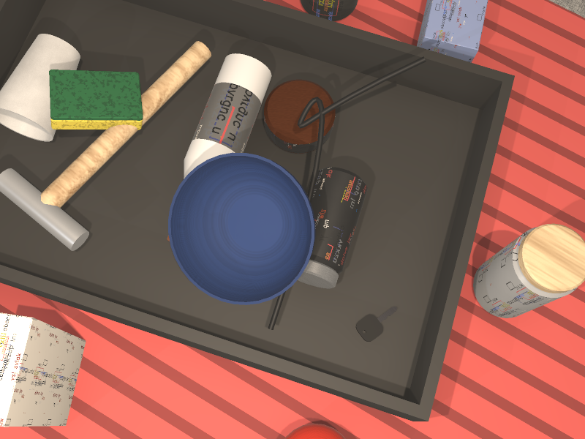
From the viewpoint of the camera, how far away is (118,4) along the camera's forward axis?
0.851 metres

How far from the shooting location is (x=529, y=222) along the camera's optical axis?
78.5 centimetres

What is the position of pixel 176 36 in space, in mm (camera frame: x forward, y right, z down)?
(839, -148, -233)

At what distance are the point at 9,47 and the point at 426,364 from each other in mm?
615

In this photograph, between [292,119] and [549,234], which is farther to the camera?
[292,119]

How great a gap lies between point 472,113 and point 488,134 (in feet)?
0.297

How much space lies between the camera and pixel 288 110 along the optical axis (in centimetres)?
77.5

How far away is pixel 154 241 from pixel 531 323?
1.451 ft

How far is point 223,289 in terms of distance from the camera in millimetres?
693

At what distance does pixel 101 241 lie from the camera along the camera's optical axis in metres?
0.758

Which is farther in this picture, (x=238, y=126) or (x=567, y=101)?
(x=567, y=101)

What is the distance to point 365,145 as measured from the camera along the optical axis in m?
0.804

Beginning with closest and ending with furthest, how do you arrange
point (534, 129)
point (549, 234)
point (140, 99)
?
point (549, 234) → point (140, 99) → point (534, 129)

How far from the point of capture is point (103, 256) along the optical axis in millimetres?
752

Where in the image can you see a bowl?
(241, 228)

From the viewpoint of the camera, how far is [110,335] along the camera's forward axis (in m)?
0.729

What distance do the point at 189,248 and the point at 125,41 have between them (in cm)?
30.7

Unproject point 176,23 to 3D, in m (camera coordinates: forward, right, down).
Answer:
(0.845, -0.149, -0.252)
